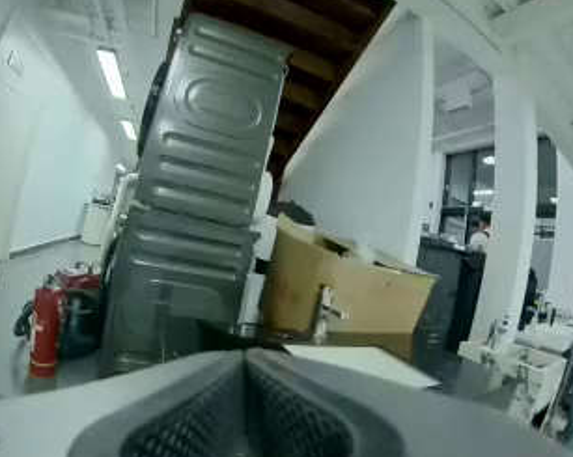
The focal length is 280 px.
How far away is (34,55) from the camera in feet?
5.469

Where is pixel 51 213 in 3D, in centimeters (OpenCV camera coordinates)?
(-311.8, -16.4, 296.6)

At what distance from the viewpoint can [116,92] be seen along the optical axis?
9.814 feet

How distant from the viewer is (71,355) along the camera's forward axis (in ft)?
3.769

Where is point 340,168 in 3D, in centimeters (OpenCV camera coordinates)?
(40.9, -44.2, 207.8)

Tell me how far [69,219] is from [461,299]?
16.225 feet

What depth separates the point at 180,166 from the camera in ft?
3.212

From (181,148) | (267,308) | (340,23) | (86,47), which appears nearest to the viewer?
(181,148)

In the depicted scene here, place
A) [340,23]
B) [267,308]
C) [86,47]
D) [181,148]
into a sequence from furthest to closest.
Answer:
[86,47]
[340,23]
[267,308]
[181,148]

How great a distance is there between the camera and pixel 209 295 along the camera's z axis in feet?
3.492

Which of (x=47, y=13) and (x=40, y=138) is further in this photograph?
(x=40, y=138)

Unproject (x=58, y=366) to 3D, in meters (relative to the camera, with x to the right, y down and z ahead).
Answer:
(-1.083, 0.706, 1.036)

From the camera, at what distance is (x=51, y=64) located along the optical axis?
202.6cm

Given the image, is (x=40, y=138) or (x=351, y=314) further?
(x=40, y=138)

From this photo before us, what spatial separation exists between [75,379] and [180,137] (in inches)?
47.68

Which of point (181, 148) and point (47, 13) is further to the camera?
point (47, 13)

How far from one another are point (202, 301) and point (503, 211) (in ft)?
6.432

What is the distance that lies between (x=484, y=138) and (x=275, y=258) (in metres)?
3.552

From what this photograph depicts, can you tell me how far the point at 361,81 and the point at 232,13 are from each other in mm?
1077

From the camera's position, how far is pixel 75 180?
338.0cm

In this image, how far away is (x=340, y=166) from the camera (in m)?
2.085

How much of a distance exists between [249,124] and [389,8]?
143.0 centimetres

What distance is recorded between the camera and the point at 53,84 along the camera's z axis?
219.7cm
